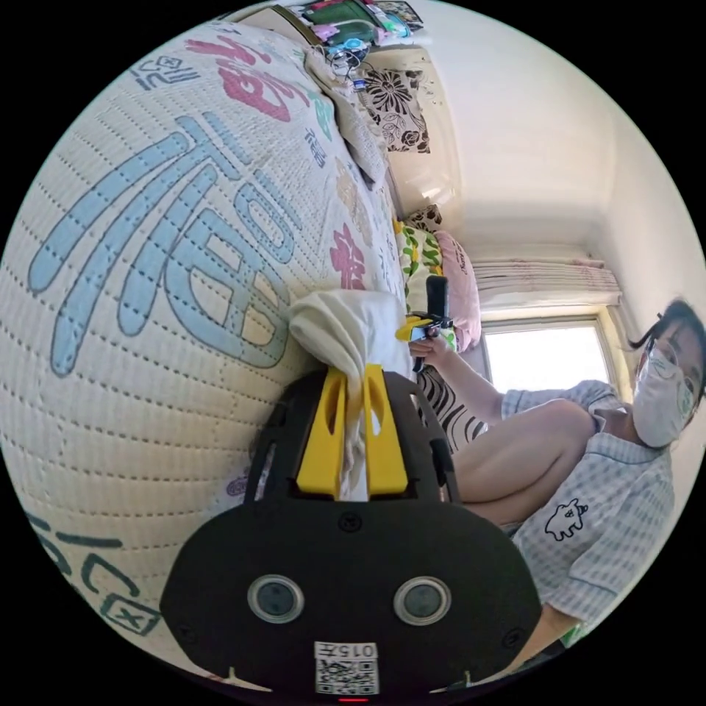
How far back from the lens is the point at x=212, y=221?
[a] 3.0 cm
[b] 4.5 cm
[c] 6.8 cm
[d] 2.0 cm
[c] 6.8 cm
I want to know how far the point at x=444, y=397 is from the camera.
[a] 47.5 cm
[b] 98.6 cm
[b] 98.6 cm
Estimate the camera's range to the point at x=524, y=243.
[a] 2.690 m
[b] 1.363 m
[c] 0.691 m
[b] 1.363 m
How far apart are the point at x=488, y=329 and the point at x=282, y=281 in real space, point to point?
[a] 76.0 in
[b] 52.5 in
[a] 76.0 in
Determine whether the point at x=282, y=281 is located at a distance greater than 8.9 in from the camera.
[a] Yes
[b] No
[b] No
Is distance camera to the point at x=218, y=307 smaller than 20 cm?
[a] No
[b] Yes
[b] Yes
